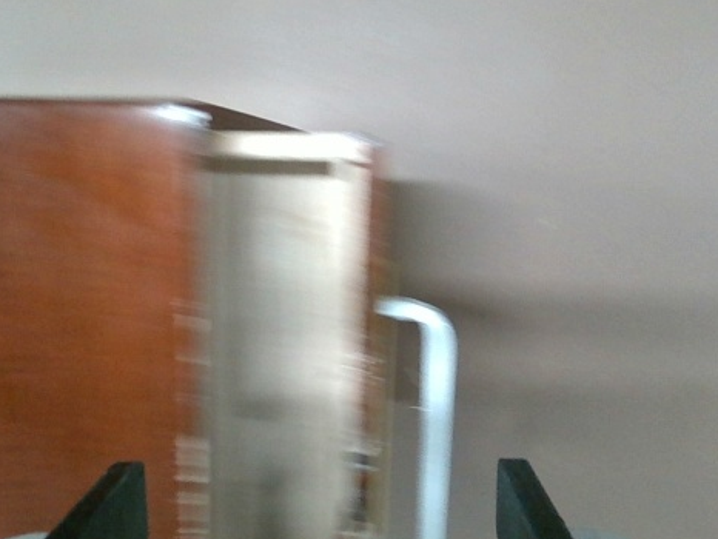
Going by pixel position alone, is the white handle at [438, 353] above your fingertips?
yes
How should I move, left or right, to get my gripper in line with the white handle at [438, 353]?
right
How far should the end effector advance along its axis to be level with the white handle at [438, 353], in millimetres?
144 mm
